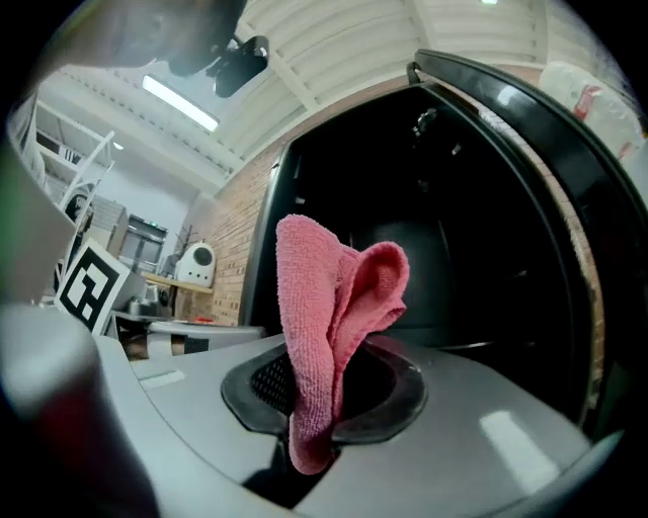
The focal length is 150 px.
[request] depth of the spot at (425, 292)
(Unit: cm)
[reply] 34.6cm.
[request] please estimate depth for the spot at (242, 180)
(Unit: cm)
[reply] 164.1cm.
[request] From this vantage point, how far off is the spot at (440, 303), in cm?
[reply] 31.7cm.
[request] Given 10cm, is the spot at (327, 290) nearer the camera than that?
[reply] Yes.
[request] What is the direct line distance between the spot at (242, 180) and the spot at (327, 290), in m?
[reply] 2.099m.
